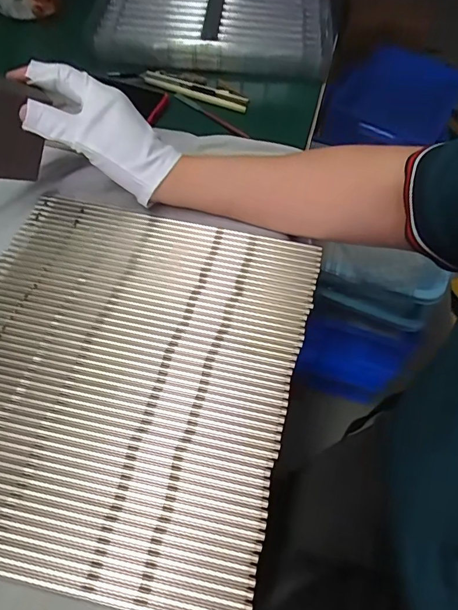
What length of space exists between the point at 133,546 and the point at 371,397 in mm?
904

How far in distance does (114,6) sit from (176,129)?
0.200 m

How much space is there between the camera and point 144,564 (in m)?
0.251

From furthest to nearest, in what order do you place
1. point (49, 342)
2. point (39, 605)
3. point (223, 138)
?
point (223, 138)
point (49, 342)
point (39, 605)

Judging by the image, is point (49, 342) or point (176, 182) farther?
point (176, 182)

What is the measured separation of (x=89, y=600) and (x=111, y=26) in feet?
1.786

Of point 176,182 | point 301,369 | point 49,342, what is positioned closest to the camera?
point 49,342

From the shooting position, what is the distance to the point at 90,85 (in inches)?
13.37

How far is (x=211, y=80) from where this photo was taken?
1.626 feet

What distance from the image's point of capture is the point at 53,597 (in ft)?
0.793

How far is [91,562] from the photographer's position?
250 mm

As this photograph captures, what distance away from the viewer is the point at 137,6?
1.724ft

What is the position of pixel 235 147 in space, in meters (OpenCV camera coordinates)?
(0.007, -0.156, 0.435)

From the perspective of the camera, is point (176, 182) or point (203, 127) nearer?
point (176, 182)

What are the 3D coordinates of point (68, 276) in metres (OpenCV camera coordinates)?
(-0.128, -0.023, 0.352)

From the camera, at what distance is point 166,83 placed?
1.598 ft

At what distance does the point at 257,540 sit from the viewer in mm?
259

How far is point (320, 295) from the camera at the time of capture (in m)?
0.795

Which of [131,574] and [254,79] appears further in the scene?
[254,79]

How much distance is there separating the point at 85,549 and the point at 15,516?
48 mm

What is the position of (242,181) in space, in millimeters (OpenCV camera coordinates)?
(11, -102, 362)

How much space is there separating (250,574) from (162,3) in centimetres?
59.8

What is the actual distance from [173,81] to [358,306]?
48.2 cm
